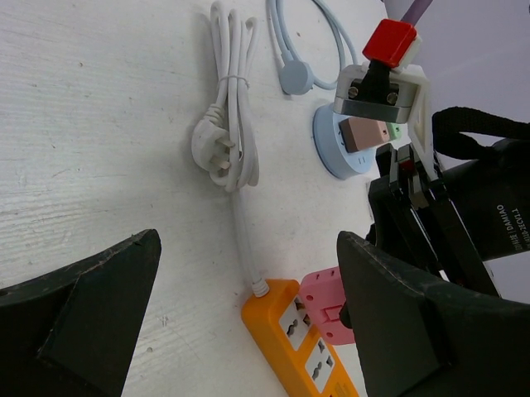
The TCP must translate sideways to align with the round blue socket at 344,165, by 10.8 cm right.
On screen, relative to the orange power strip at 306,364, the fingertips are higher.
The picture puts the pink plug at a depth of 26.1 cm.
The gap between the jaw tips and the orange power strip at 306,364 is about 17.7 cm.
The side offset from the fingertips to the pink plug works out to 5.7 cm right.
